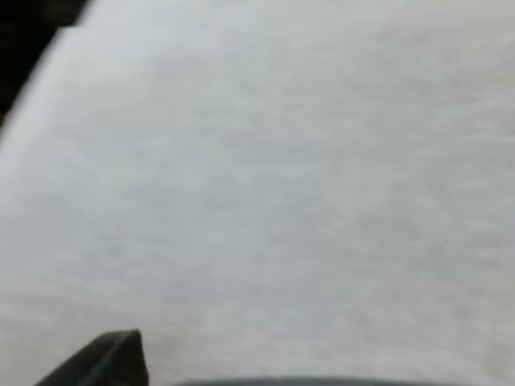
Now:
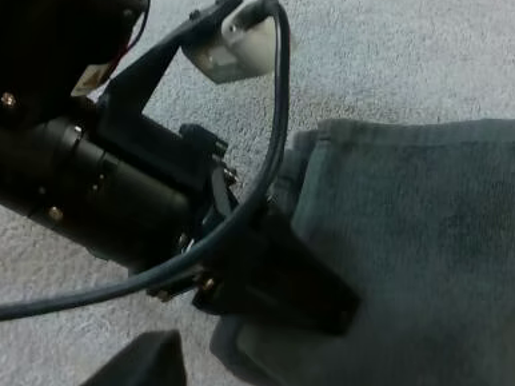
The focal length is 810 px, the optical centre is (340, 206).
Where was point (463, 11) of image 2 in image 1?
out of view
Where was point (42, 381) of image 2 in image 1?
out of view
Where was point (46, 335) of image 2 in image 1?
out of view
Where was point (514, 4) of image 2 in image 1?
out of view
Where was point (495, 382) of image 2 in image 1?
out of view
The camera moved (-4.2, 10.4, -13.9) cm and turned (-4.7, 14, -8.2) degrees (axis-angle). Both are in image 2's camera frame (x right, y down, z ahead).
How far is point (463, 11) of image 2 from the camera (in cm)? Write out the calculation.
Match in image 1: out of view, so can't triangulate
Depth by eye ≈ 46.9 cm
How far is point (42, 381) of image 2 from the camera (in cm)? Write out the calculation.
Match in image 1: out of view, so can't triangulate
Depth by eye ≈ 43.9 cm
